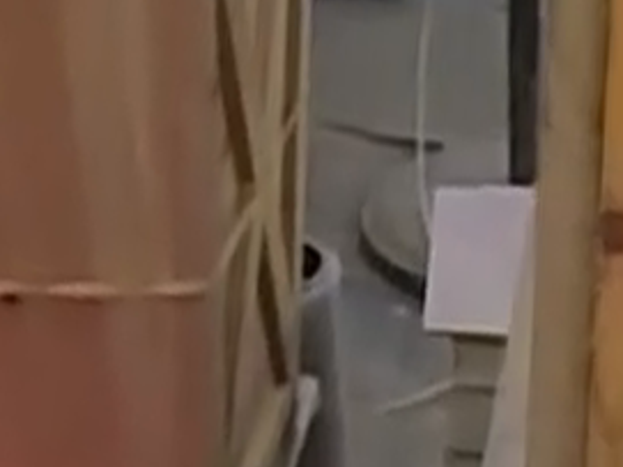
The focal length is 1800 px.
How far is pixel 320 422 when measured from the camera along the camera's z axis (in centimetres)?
117.6

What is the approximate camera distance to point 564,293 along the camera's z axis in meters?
0.54

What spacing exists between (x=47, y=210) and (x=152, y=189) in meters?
0.05

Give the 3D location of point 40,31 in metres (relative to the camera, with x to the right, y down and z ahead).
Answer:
(-0.123, -0.091, 0.805)

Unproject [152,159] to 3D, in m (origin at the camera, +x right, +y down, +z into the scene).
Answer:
(-0.074, -0.034, 0.836)

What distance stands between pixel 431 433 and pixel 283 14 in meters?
0.85

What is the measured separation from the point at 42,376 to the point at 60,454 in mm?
52

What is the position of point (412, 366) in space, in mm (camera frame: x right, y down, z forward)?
(100, 132, 1788)

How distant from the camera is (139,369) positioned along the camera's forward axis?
2.937 ft

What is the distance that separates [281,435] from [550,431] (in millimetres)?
554

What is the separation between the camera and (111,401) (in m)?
0.91

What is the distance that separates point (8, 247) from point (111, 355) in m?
0.08

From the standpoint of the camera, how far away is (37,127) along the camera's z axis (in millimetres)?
834

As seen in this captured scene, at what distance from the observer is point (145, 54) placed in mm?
803

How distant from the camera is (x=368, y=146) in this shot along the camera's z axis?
2144 mm

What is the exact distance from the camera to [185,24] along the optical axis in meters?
0.79

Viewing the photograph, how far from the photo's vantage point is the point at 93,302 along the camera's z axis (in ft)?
2.87
